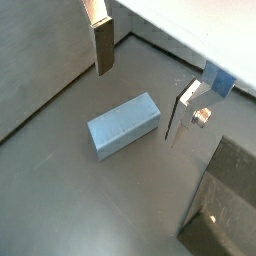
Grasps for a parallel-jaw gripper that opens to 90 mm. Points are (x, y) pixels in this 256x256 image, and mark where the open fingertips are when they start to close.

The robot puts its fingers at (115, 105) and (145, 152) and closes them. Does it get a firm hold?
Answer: Yes

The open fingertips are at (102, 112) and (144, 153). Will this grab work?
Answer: Yes

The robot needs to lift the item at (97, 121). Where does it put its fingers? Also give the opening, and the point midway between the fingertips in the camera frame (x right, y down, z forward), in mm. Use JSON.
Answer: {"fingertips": [[111, 107], [138, 156]], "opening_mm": 81, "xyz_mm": [-2, 1, 238]}

